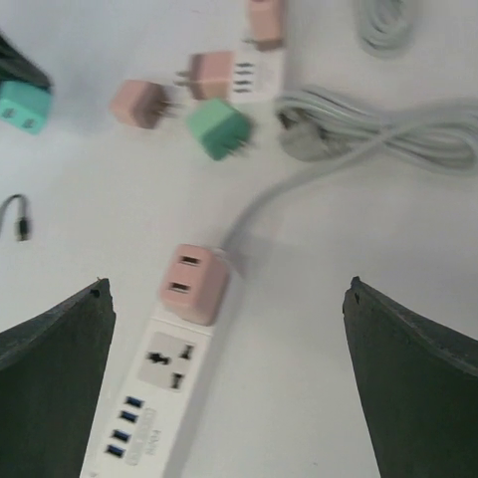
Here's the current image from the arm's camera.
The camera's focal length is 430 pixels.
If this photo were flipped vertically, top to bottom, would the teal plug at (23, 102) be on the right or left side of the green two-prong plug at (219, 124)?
Left
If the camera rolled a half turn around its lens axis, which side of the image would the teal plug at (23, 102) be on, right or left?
Right
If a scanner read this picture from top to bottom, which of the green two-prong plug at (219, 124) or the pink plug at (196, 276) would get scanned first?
The green two-prong plug
